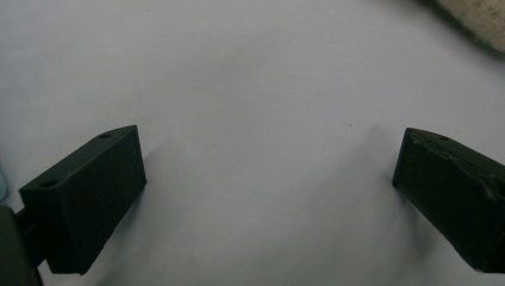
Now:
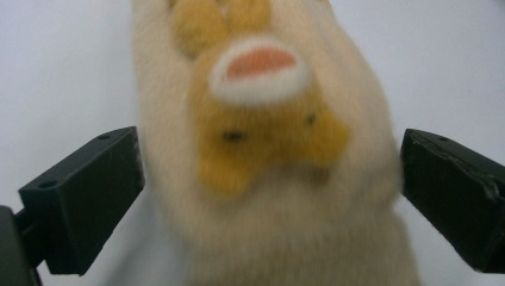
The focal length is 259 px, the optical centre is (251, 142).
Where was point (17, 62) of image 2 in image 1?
out of view
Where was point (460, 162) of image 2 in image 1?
on the gripper
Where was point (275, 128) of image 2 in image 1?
out of view
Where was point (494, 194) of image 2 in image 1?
on the gripper
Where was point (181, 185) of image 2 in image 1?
out of view
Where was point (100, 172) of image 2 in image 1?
on the gripper
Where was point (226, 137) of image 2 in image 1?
out of view
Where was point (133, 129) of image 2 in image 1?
moved
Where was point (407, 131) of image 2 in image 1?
on the gripper
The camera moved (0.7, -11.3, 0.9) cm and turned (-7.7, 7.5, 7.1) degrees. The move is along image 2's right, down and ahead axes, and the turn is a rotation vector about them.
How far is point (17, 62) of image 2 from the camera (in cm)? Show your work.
Match in image 1: out of view, so can't triangulate
Depth by eye ~ 12.3 cm
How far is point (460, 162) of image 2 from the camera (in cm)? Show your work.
Match in image 1: it moves with the camera, so can't triangulate
Depth by eye ~ 6.3 cm
